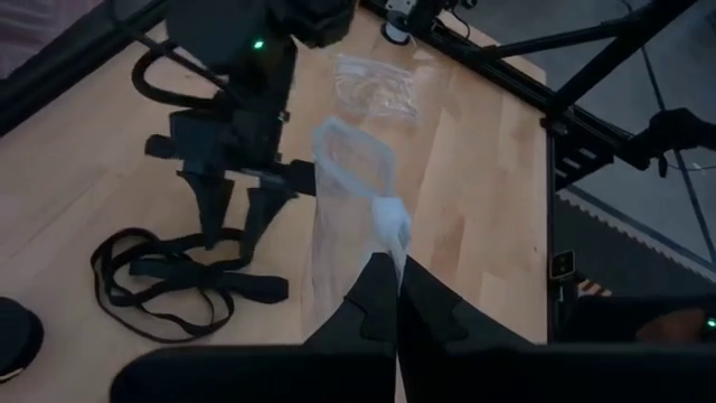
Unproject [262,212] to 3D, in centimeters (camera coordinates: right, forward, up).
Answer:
(-8.8, 32.6, -0.7)

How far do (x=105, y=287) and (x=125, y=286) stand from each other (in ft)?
0.072

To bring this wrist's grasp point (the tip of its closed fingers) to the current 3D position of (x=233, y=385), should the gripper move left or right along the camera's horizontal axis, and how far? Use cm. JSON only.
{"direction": "left", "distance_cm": 2.3}

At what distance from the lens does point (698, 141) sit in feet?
2.526

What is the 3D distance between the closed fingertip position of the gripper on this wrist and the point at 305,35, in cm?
25.0

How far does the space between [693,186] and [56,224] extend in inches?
139.46

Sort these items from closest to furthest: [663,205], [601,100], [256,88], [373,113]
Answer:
[256,88] → [373,113] → [663,205] → [601,100]

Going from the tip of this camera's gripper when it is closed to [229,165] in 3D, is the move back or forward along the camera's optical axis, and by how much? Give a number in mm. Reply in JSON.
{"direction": "forward", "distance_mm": 228}

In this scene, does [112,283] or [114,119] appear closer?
[112,283]

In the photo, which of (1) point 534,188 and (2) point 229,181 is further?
(1) point 534,188

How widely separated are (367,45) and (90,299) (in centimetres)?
60.6

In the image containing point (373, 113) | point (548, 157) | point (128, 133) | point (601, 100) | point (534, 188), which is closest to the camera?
point (128, 133)

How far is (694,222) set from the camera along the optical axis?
2.342 m

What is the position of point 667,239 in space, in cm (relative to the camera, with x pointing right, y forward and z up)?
(181.9, 212.2, -20.3)

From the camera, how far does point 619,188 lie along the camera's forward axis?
2.212 metres

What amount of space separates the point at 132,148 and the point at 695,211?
323.0 centimetres

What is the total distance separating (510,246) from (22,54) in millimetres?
1457

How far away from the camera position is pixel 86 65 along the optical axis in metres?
0.452

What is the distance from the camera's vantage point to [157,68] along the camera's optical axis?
0.498m

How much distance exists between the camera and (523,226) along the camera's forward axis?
0.619 m

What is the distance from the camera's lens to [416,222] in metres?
0.537

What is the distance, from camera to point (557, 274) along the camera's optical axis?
561mm

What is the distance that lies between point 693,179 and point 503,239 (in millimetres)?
3060

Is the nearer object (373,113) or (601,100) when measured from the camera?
(373,113)

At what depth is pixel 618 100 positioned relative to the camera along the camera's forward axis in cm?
282.0

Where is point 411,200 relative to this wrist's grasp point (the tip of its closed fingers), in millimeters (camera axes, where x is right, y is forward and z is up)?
(67, 442, 25)

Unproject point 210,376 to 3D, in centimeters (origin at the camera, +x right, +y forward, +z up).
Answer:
(-1.5, 3.6, -1.7)
